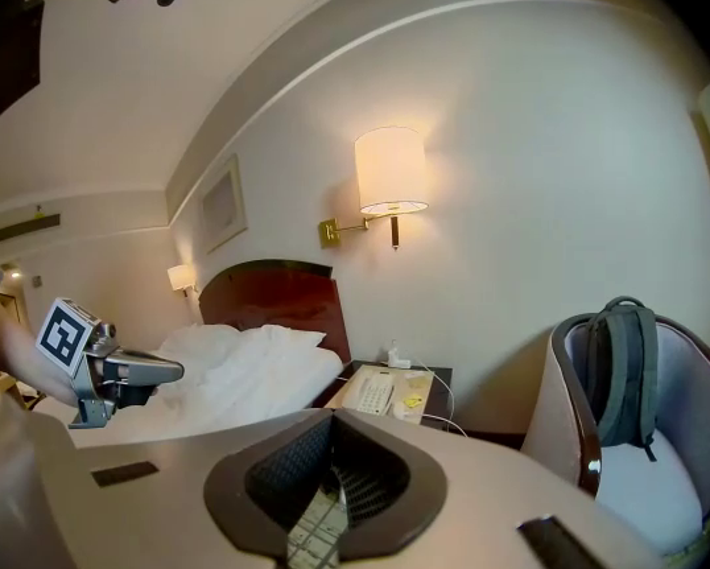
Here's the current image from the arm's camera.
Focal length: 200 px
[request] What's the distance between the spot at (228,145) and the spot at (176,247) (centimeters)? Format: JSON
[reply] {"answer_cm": 183.1}
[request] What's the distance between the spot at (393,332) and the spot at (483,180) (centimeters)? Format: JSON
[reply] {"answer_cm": 74.2}
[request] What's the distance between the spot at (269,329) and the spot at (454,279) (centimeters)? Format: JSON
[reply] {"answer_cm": 88.6}
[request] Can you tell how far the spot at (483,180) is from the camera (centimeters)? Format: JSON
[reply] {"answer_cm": 66.5}
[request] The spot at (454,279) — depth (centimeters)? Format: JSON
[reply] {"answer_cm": 77.8}
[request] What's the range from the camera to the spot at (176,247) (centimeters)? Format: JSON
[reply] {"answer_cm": 215.7}
